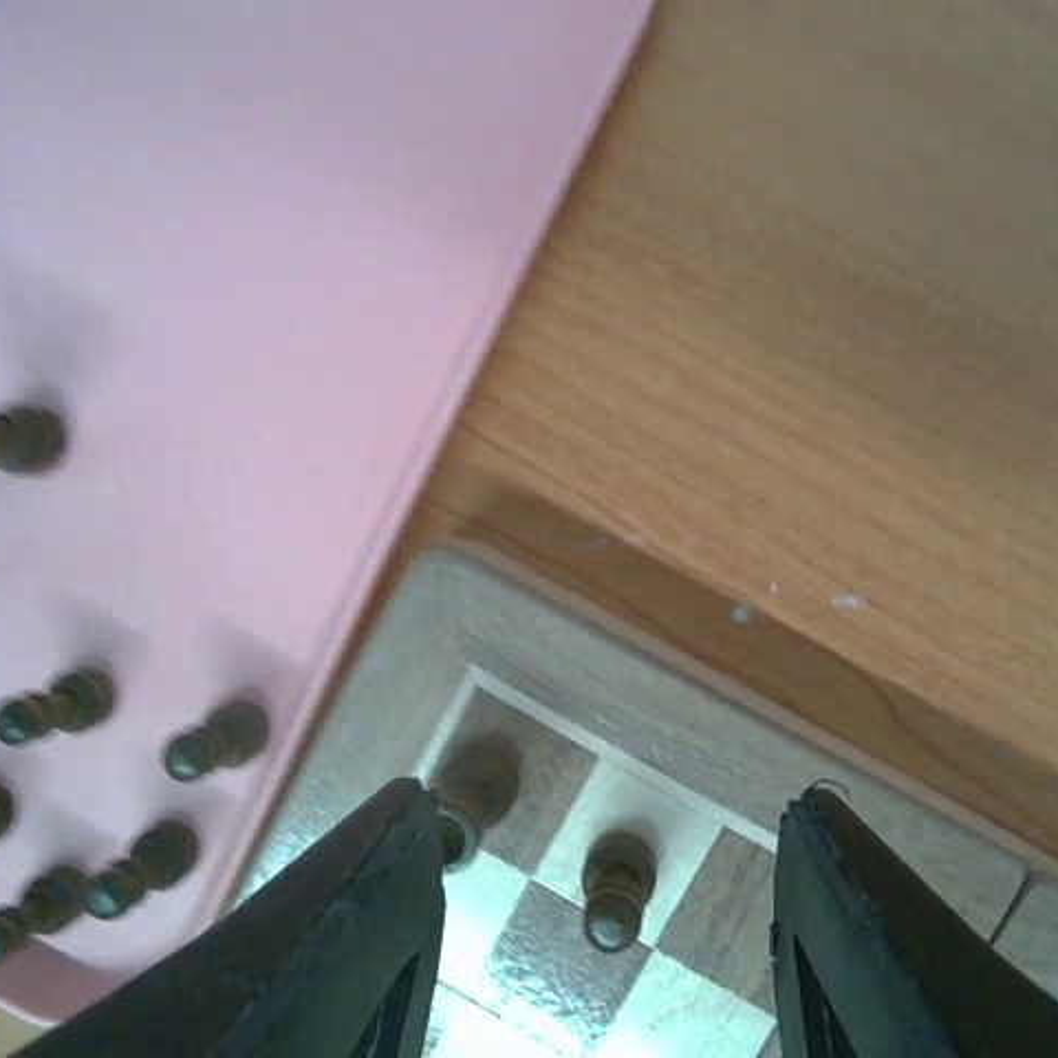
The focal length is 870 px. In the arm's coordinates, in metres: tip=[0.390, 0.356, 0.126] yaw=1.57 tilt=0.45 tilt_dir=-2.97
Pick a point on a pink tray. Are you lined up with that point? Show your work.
Pink tray: at (232, 230)
Spot straight below the gripper: (652, 686)
Gap right in the image: about -0.103 m
Gap up in the image: about 0.103 m
Image right, in the arm's axes = (cos(yaw), sin(yaw)) = (cos(1.57), sin(1.57)) = (0.001, 1.000)
Image up, in the arm's axes = (-sin(yaw), cos(yaw)) = (-1.000, 0.001)
Move = gap right * image right + gap up * image up = -0.103 * (0.001, 1.000) + 0.103 * (-1.000, 0.001) = (-0.103, -0.103) m
New position = tip + move = (0.390, 0.356) + (-0.103, -0.103) = (0.287, 0.253) m
Length of the move = sqrt((-0.103)^2 + (-0.103)^2) = 0.146 m
Lined up (within 0.02 m)? 0.146 >= 0.02, so no
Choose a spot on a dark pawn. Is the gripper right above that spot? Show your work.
Dark pawn: at (49, 902)
Spot straight below the gripper: (652, 686)
Gap right in the image: about -0.145 m
Gap up in the image: about -0.059 m
Image right, in the arm's axes = (cos(yaw), sin(yaw)) = (cos(1.57), sin(1.57)) = (0.001, 1.000)
Image up, in the arm's axes = (-sin(yaw), cos(yaw)) = (-1.000, 0.001)
Move = gap right * image right + gap up * image up = -0.145 * (0.001, 1.000) + (-0.059) * (-1.000, 0.001) = (0.059, -0.145) m
New position = tip + move = (0.390, 0.356) + (0.059, -0.145) = (0.449, 0.211) m
Length of the move = sqrt(0.059^2 + (-0.145)^2) = 0.157 m
Lined up (within 0.02 m)? 0.157 >= 0.02, so no
